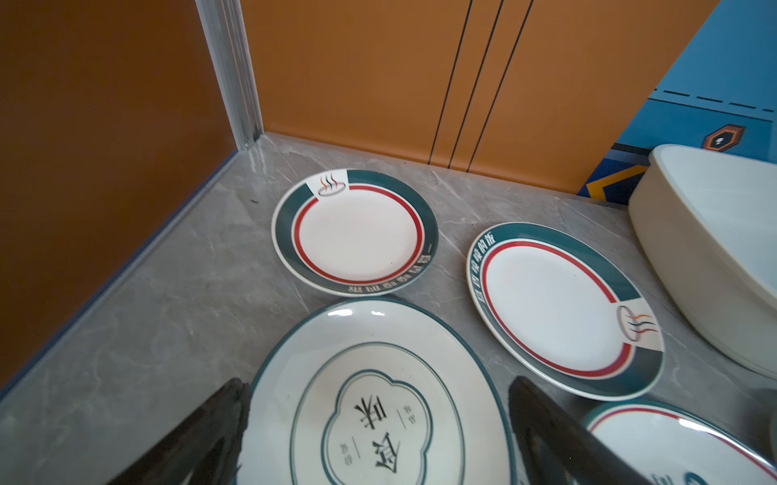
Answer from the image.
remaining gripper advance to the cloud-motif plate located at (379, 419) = 3.0 inches
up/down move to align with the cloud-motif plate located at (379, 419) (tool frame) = down by 5.4 inches
